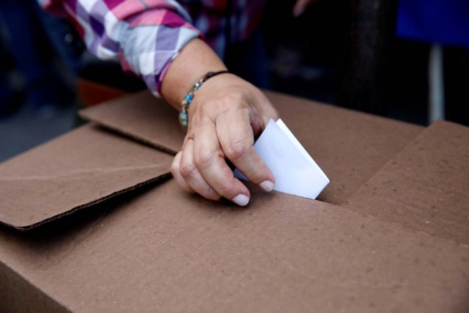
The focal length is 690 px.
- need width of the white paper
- 6.4cm
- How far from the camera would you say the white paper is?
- 52.9cm
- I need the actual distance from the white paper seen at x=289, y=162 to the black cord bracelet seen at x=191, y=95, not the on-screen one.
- 12.1cm
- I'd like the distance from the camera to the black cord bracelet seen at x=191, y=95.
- 60.0cm
